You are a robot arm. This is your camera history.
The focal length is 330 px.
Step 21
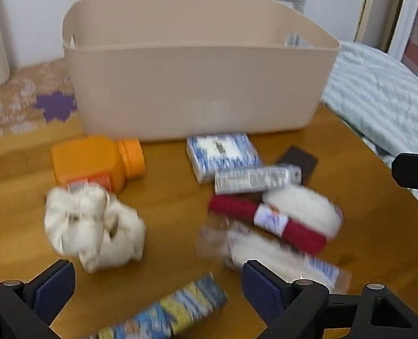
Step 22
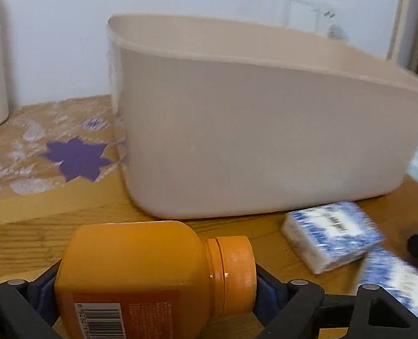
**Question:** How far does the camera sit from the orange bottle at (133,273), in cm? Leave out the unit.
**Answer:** 10.3

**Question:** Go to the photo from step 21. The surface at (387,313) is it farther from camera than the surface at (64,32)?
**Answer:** No.

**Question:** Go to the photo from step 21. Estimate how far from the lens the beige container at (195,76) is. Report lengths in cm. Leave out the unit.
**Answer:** 28.7

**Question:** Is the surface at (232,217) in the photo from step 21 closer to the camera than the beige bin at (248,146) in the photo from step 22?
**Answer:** No.

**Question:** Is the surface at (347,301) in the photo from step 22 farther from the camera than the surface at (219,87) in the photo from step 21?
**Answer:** No.

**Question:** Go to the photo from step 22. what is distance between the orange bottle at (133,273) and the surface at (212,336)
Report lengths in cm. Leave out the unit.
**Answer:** 8.1

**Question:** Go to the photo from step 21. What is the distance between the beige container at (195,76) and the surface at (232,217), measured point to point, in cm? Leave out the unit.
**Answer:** 12.9

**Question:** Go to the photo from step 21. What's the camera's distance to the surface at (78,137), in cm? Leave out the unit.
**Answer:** 34.5

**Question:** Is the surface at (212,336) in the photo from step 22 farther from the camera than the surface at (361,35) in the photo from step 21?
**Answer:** No.

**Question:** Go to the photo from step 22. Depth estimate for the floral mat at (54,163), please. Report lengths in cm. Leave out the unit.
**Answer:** 26.9

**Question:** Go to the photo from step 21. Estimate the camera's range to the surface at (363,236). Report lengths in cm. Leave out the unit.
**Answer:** 29.3

